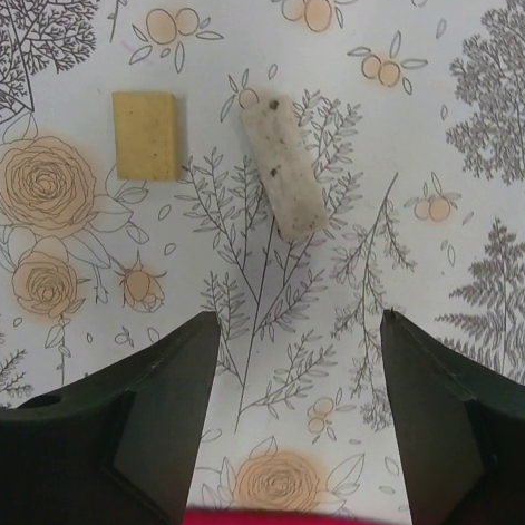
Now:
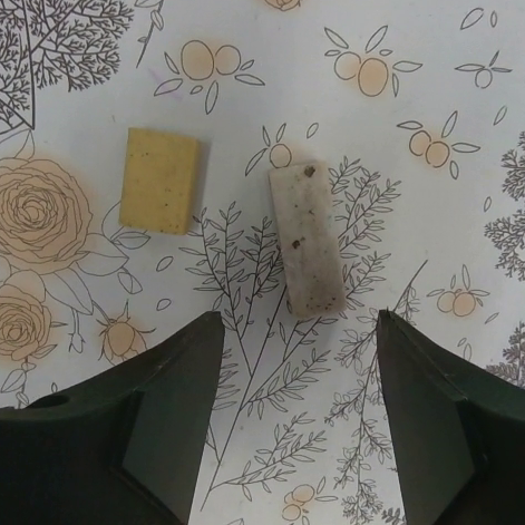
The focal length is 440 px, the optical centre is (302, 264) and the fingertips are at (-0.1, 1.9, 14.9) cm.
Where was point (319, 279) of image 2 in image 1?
[299, 200]
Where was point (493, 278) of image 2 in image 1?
[462, 180]
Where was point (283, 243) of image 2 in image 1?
[263, 173]
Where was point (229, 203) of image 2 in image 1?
[211, 149]
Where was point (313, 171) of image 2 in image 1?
[277, 104]
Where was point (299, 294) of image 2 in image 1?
[285, 218]
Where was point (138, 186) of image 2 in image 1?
[129, 143]
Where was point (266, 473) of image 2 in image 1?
[287, 391]
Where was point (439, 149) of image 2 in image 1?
[390, 69]
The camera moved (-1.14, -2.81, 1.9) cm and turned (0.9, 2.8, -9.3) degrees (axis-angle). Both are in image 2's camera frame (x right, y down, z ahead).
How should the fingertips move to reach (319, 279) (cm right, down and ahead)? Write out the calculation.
Same point in image 1: (299, 200)
Lens distortion: small
Corrected for the turn = (299, 200) rotated by (-0.9, -2.8, 9.3) degrees = (287, 206)
Parallax in y = 206 − 279 = -73 px
Pixels from centre = 206 − 264 = -58 px
Depth = (focal length × move down − pixels from centre × move ahead) / parallax = (440 × (-2.81) − (-58) × 1.9) / (-73) = (-1236.4 − (-110.2)) / (-73) = -1126.2 / (-73) = 15.4 cm
Right of the camera = (x − centre x) × depth / focal length = (319 − 302) × 15.4 / 440 = 0.6 cm
Down from the camera = (y − centre y) × depth / focal length = (279 − 264) × 15.4 / 440 = 0.5 cm
Offset = (right, down, depth) − fingertips = (0.6, 0.5, 15.4) − (-0.1, 1.9, 14.9) = (0.7, -1.4, 0.5) cm
Between the fingers? maybe
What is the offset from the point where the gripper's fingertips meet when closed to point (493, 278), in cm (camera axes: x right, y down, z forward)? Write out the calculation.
Same point in image 1: (462, 180)
Lens distortion: small
Corrected for the turn = (462, 180) rotated by (-0.9, -2.8, 9.3) degrees = (448, 213)
Parallax in y = 213 − 278 = -65 px
Pixels from centre = 213 − 264 = -51 px
Depth = (focal length × move down − pixels from centre × move ahead) / parallax = (440 × (-2.81) − (-51) × 1.9) / (-65) = (-1236.4 − (-96.9)) / (-65) = -1139.5 / (-65) = 17.5 cm
Right of the camera = (x − centre x) × depth / focal length = (493 − 302) × 17.5 / 440 = 7.6 cm
Down from the camera = (y − centre y) × depth / focal length = (278 − 264) × 17.5 / 440 = 0.6 cm
Offset = (right, down, depth) − fingertips = (7.6, 0.6, 17.5) − (-0.1, 1.9, 14.9) = (7.7, -1.3, 2.6) cm
Between the fingers? no
